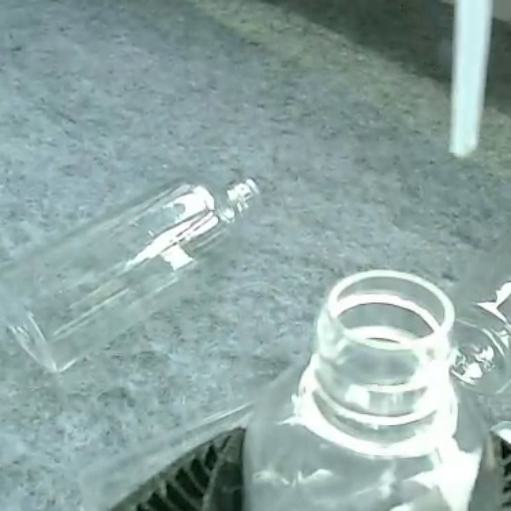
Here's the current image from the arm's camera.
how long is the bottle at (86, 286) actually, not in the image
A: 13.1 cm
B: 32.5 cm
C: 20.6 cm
A: 13.1 cm
